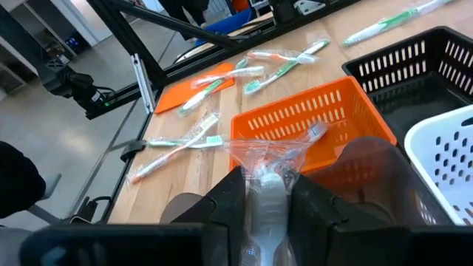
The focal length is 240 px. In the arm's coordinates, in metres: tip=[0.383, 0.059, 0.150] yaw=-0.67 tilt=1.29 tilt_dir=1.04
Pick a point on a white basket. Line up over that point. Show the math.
White basket: pixel (439, 137)
Spot straight below the gripper: below the image
Error right in the image ≈ 0.106 m
Error up in the image ≈ 0.052 m
Image right, in the arm's axes = (cos(yaw), sin(yaw)) = (cos(-0.67), sin(-0.67)) = (0.784, -0.621)
Image up, in the arm's axes = (-sin(yaw), cos(yaw)) = (0.621, 0.784)
Move = error right · image right + error up · image up = 0.106 · (0.784, -0.621) + 0.052 · (0.621, 0.784) = (0.115, -0.025) m
New position = tip + move = (0.383, 0.059) + (0.115, -0.025) = (0.498, 0.034) m
Length of the move = √(0.115² + (-0.025)²) = 0.118 m
Lined up before moving (within 0.02 m)? 0.118 ≥ 0.02, so no
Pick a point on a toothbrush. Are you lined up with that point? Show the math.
Toothbrush: pixel (389, 23)
Spot straight below the gripper: below the image
Error right in the image ≈ 0.209 m
Error up in the image ≈ 0.347 m
Image right, in the arm's axes = (cos(yaw), sin(yaw)) = (cos(-0.67), sin(-0.67)) = (0.784, -0.621)
Image up, in the arm's axes = (-sin(yaw), cos(yaw)) = (0.621, 0.784)
Move = error right · image right + error up · image up = 0.209 · (0.784, -0.621) + 0.347 · (0.621, 0.784) = (0.379, 0.142) m
New position = tip + move = (0.383, 0.059) + (0.379, 0.142) = (0.762, 0.201) m
Length of the move = √(0.379² + 0.142²) = 0.405 m
Lined up (within 0.02 m)? 0.405 ≥ 0.02, so no
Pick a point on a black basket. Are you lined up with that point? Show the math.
Black basket: pixel (412, 76)
Spot straight below the gripper: below the image
Error right in the image ≈ 0.165 m
Error up in the image ≈ 0.199 m
Image right, in the arm's axes = (cos(yaw), sin(yaw)) = (cos(-0.67), sin(-0.67)) = (0.784, -0.621)
Image up, in the arm's axes = (-sin(yaw), cos(yaw)) = (0.621, 0.784)
Move = error right · image right + error up · image up = 0.165 · (0.784, -0.621) + 0.199 · (0.621, 0.784) = (0.253, 0.054) m
New position = tip + move = (0.383, 0.059) + (0.253, 0.054) = (0.636, 0.113) m
Length of the move = √(0.253² + 0.054²) = 0.259 m
Lined up (within 0.02 m)? 0.259 ≥ 0.02, so no
